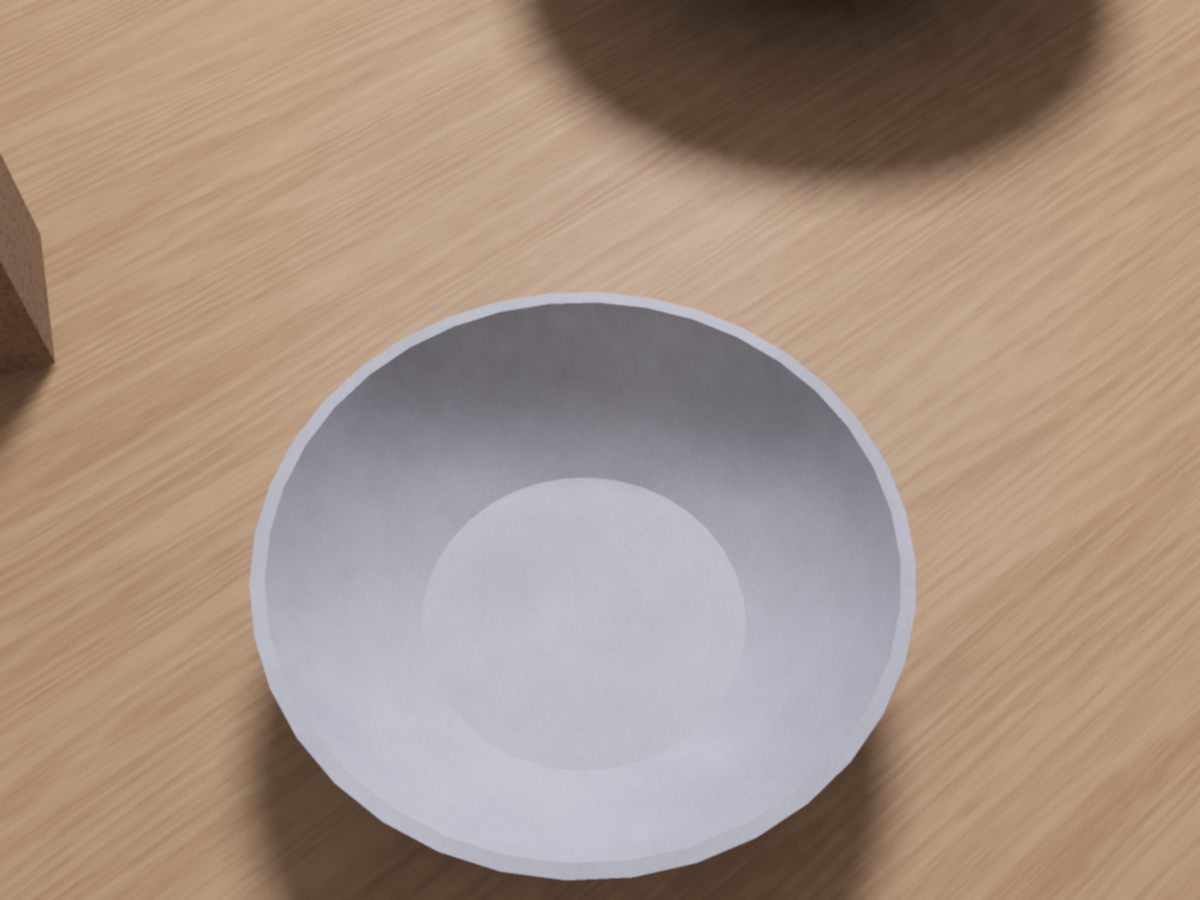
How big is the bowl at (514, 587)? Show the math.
Physical size ≈ 13.3 cm
Opposite edges: (250, 595), (914, 576)
Size in the image = sqrt((914 - 250)^2 + (595 - 576)^2) = 664 px
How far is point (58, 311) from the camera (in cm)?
35.2
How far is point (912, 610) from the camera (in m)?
0.268
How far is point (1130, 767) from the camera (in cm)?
28.7
